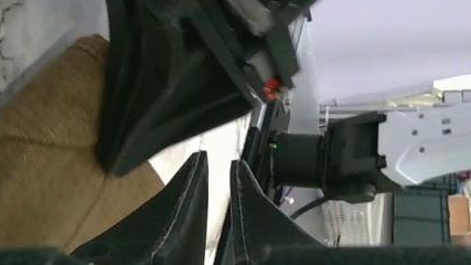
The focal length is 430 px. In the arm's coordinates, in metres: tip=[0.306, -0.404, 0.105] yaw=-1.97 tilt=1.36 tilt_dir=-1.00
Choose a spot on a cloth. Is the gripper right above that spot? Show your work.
Cloth: at (22, 183)
Spot straight below the gripper: (51, 165)
Offset right in the picture ~ -0.013 m
Offset up in the picture ~ -0.007 m
Picture right, in the arm's axes = (cos(yaw), sin(yaw)) = (cos(-1.97), sin(-1.97)) = (-0.389, -0.921)
Picture up, in the arm's axes = (-sin(yaw), cos(yaw)) = (0.921, -0.389)
Move = offset right * picture right + offset up * picture up = -0.013 * (-0.389, -0.921) + (-0.007) * (0.921, -0.389) = (-0.001, 0.015) m
Target = tip + move = (0.306, -0.404) + (-0.001, 0.015) = (0.305, -0.389) m
Distance to move = sqrt((-0.001)**2 + 0.015**2) = 0.015 m
Lined up (within 0.02 m)? 0.015 < 0.02, so yes
